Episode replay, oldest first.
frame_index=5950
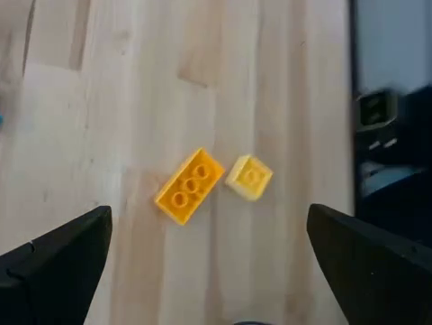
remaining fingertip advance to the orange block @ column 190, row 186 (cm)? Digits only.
14.1
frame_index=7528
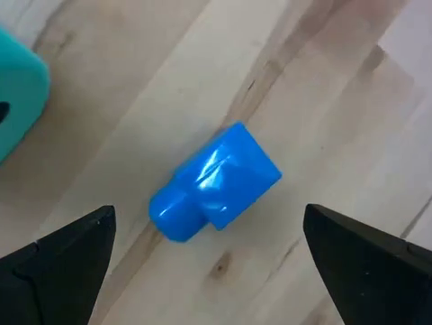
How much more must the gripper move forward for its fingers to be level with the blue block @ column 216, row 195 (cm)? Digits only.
1.8
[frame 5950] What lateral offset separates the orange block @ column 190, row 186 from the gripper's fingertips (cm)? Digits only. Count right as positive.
-0.7
